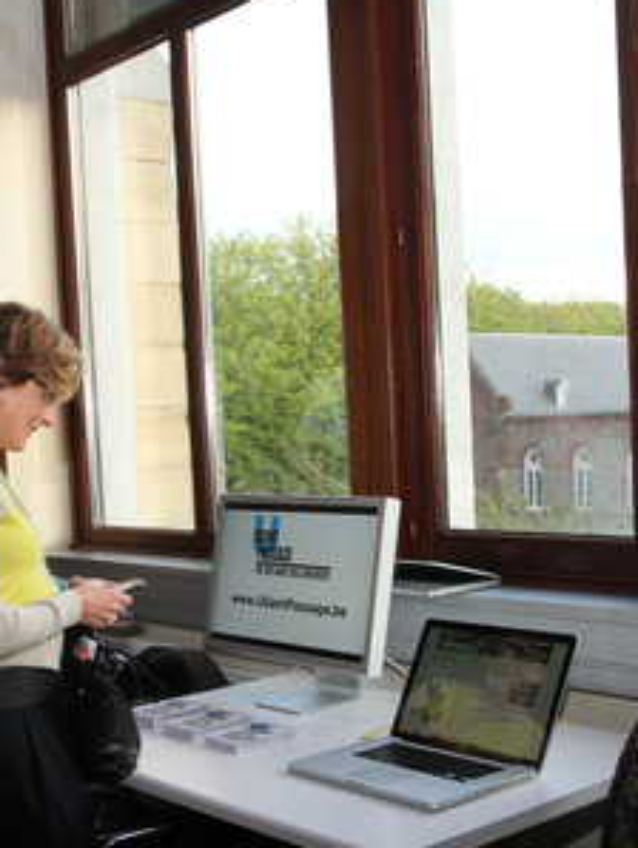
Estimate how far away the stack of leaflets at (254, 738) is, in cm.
217.4
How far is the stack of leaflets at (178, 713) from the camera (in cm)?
239.6
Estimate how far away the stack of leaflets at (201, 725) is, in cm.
226.6
